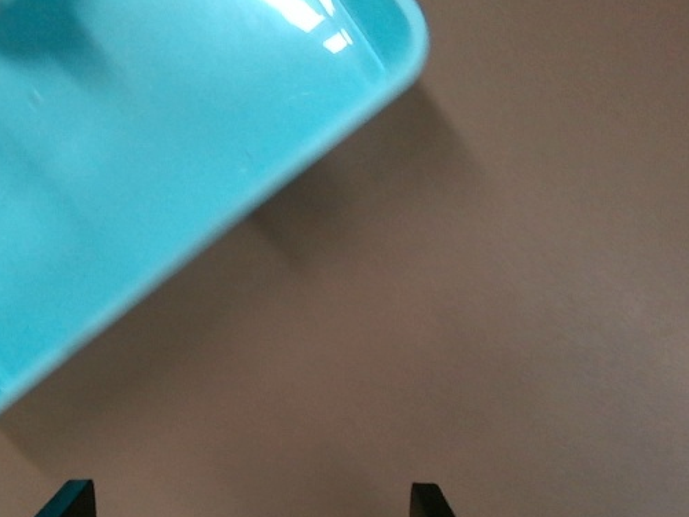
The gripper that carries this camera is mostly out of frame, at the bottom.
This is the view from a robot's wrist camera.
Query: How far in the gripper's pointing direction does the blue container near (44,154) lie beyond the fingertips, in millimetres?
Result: 138 mm
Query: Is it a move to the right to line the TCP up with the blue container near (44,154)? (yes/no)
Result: no
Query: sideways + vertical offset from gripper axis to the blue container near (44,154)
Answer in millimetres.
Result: 122 mm left; 136 mm up
